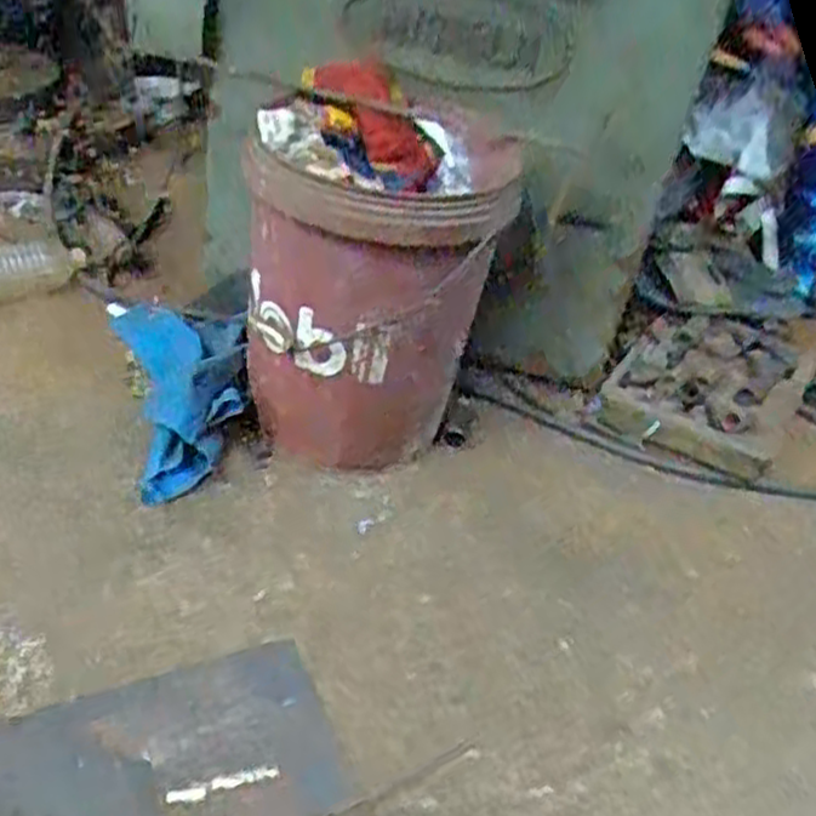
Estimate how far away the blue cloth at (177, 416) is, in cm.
123.0
